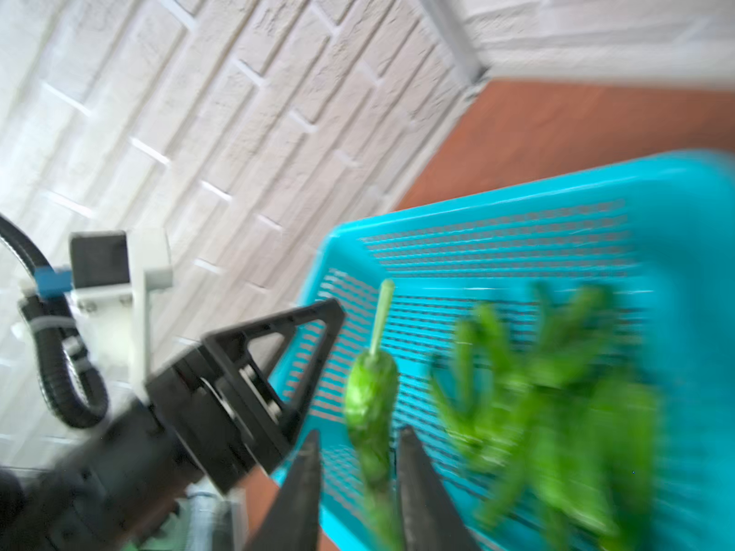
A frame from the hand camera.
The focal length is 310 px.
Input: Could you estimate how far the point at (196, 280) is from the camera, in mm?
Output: 534
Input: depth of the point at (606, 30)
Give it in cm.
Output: 29.6
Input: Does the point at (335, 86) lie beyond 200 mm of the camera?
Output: yes
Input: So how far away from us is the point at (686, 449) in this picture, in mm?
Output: 187
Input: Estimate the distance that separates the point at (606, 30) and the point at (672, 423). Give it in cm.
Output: 32.6
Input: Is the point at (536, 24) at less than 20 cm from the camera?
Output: no
